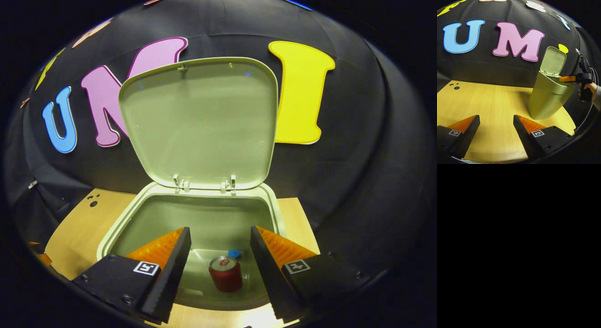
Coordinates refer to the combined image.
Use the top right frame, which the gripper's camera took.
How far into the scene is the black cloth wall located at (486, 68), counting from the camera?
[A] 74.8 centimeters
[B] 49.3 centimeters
[B]

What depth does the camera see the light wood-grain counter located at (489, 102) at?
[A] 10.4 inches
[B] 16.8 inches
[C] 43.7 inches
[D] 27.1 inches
[B]

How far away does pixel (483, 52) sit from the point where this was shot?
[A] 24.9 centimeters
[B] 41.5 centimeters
[B]

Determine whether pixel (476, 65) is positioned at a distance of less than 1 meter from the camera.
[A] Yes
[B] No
[A]

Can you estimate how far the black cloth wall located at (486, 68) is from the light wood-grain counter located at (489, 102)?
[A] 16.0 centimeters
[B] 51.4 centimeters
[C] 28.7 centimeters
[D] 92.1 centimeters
[C]

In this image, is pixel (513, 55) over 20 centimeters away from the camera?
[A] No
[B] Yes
[B]

